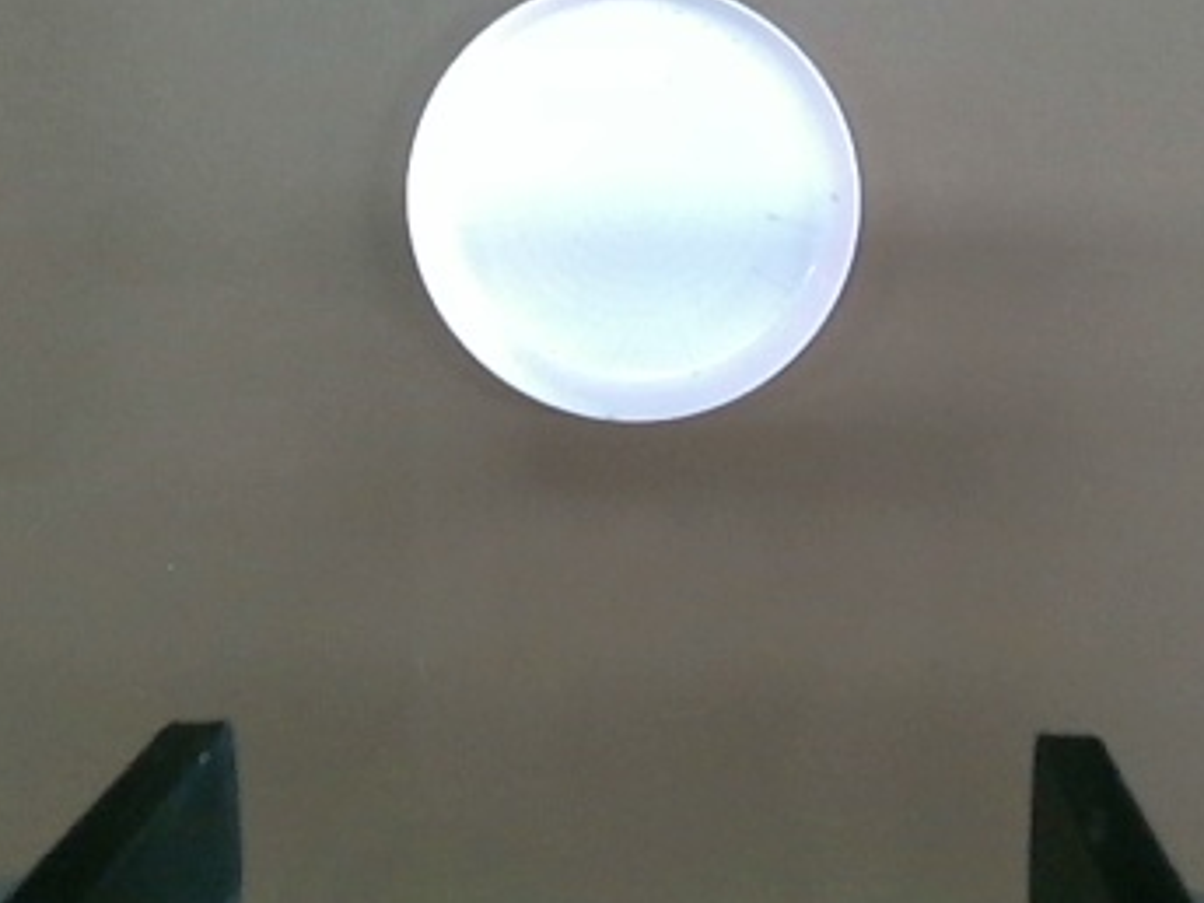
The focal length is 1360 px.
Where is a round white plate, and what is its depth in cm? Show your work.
Pixel: (631, 159)
Opposite edges: (407, 197), (859, 197)
Apparent size = 859 − 407 = 452 px
True size ≈ 18.6 cm
Distance from the camera = focal length × true size ÷ apparent size = 1360 × 18.6 ÷ 452 = 56.0 cm
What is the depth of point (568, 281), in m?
0.58
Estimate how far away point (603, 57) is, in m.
0.56
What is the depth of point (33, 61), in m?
0.55
